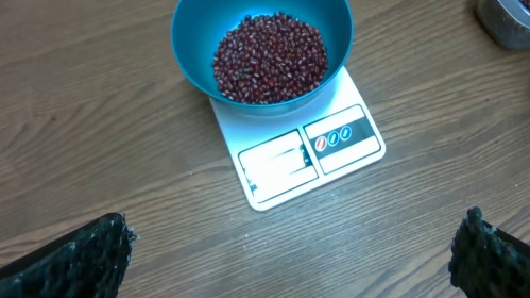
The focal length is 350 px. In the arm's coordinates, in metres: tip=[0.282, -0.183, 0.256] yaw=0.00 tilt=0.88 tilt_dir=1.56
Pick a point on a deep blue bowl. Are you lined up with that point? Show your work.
Deep blue bowl: at (192, 10)
Where the gripper would land if lowered straight down: (289, 257)
Offset right in the picture ≈ -0.100 m
Offset up in the picture ≈ 0.219 m
Picture right, in the arm's axes = (cos(yaw), sin(yaw)) = (cos(0.00), sin(0.00)) = (1.000, 0.000)
Picture up, in the arm's axes = (-sin(yaw), cos(yaw)) = (0.000, 1.000)
Move = offset right * picture right + offset up * picture up = -0.100 * (1.000, 0.000) + 0.219 * (0.000, 1.000) = (-0.100, 0.219) m
New position = tip + move = (0.282, -0.183) + (-0.100, 0.219) = (0.182, 0.036) m
Distance to move = sqrt((-0.100)^2 + 0.219^2) = 0.241 m
Lined up (within 0.02 m)? 0.241 >= 0.02, so no
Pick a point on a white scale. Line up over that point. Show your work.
White scale: at (312, 149)
Where the gripper would land if lowered straight down: (289, 257)
Offset right in the picture ≈ 0.022 m
Offset up in the picture ≈ 0.103 m
Picture right, in the arm's axes = (cos(yaw), sin(yaw)) = (cos(0.00), sin(0.00)) = (1.000, 0.000)
Picture up, in the arm's axes = (-sin(yaw), cos(yaw)) = (0.000, 1.000)
Move = offset right * picture right + offset up * picture up = 0.022 * (1.000, 0.000) + 0.103 * (0.000, 1.000) = (0.022, 0.103) m
New position = tip + move = (0.282, -0.183) + (0.022, 0.103) = (0.304, -0.080) m
Distance to move = sqrt(0.022^2 + 0.103^2) = 0.105 m
Lined up already (within 0.02 m)? 0.105 >= 0.02, so no
